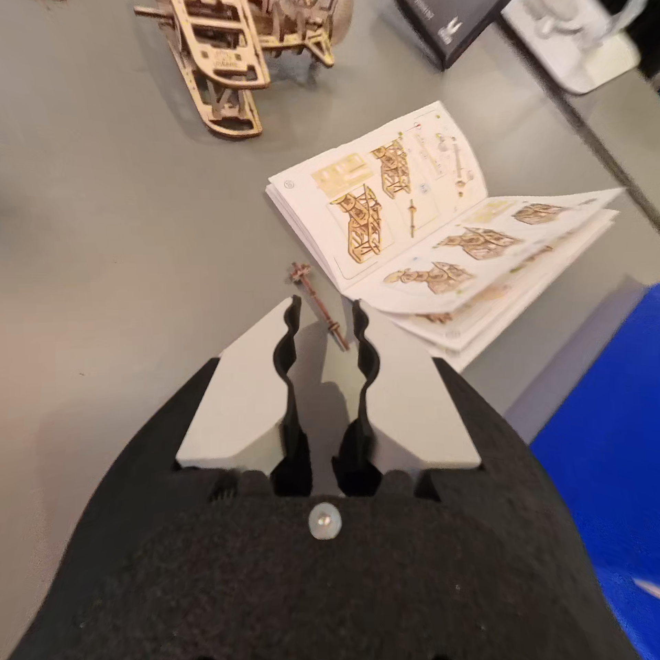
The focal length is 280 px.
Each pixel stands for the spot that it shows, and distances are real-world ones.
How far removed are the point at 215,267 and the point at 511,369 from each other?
221 millimetres

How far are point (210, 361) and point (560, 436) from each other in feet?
0.715

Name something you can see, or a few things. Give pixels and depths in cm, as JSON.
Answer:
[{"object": "grey table", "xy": [107, 285], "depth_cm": 15.8}, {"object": "open instruction booklet", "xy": [410, 232], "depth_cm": 20.5}]

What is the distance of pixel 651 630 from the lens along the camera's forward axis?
14.7 centimetres

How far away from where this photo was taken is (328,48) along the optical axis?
205mm

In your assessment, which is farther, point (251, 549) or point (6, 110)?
point (6, 110)

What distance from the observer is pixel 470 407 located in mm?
76

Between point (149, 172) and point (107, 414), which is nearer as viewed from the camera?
point (107, 414)

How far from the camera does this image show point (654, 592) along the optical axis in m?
0.093

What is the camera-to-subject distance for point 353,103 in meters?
0.231

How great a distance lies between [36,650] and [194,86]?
260 mm

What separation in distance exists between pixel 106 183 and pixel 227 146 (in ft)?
0.262

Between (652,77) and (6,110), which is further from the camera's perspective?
(652,77)

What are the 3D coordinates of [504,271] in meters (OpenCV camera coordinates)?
(0.088, -0.029, 0.140)

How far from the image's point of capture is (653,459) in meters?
0.126

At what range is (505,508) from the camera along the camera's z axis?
0.180 feet

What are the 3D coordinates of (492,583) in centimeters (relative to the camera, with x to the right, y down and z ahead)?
(2.5, 3.9, 4.3)

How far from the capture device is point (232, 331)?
16.8cm
